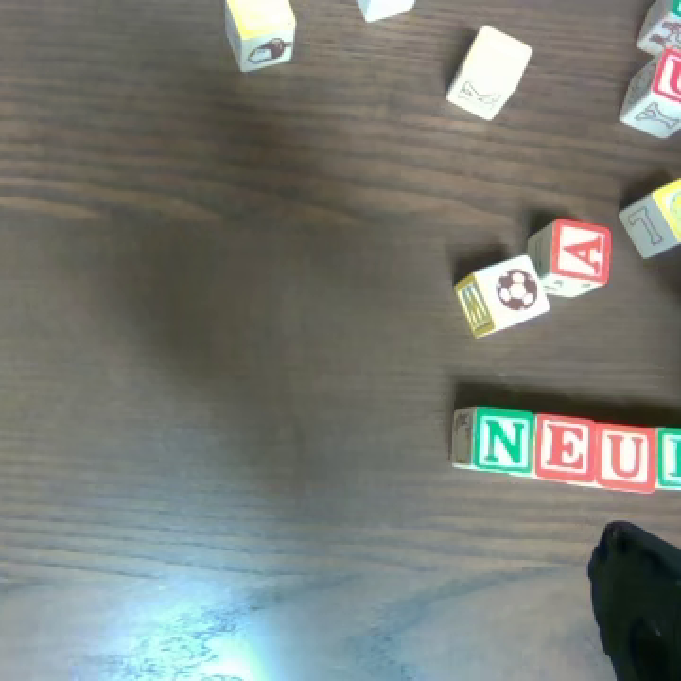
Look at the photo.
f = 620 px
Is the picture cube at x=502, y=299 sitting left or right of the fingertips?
That's right.
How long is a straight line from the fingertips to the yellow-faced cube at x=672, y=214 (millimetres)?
Estimated at 311 millimetres.
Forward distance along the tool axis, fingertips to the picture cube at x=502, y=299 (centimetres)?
Approx. 20.6 centimetres.
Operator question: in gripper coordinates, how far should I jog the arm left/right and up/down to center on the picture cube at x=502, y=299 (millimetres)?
It's 106 millimetres right and 41 millimetres down in the gripper's frame.
